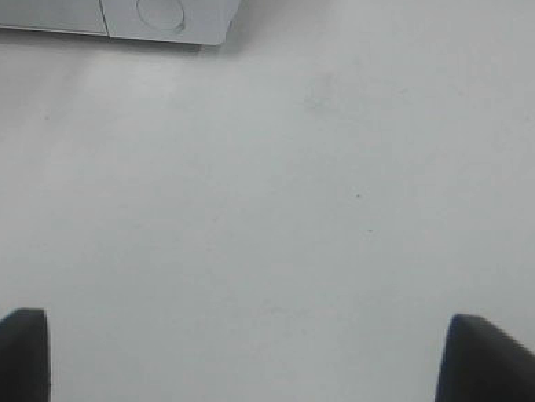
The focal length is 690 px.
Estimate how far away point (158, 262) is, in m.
0.418
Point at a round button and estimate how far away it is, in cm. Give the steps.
Location: (161, 11)
Endpoints: (138, 10), (183, 10)
Apparent size = 183 - 138 = 45 px
Physical size ~ 3.4 cm
Depth = focal length * physical size / apparent size = 690 * 3.4 / 45 = 52.1 cm
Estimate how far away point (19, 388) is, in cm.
10.1
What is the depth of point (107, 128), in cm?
49.3
